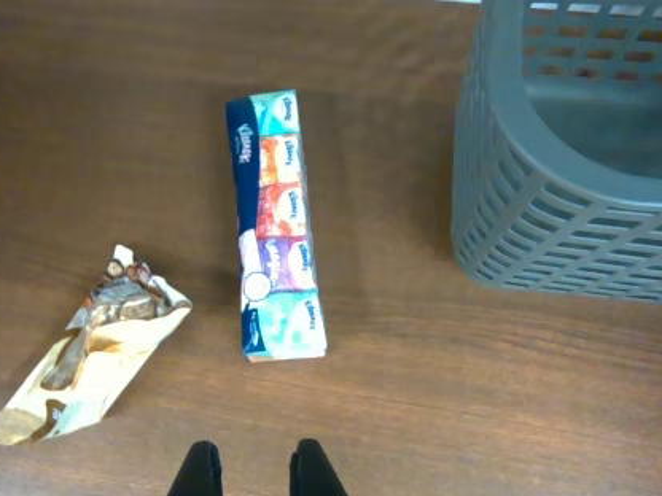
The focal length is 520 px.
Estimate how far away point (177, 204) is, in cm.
55.6
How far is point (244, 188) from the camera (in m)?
0.492
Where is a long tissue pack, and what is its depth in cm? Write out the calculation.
Pixel: (284, 317)
Opposite edges: (239, 231), (309, 223)
Span in pixels = √((309 - 239)² + (231 - 223)²) = 70 px
Actual span ≈ 6.5 cm
Depth = focal length · actual span / span in pixels = 520 · 6.5 / 70 = 48.3 cm
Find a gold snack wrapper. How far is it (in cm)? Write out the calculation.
Pixel: (134, 309)
Opposite edges: (27, 441), (155, 275)
Span in pixels = √((155 - 27)² + (441 - 275)²) = 210 px
Actual span ≈ 18.2 cm
Depth = focal length · actual span / span in pixels = 520 · 18.2 / 210 = 45.1 cm
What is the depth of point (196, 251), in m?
0.539
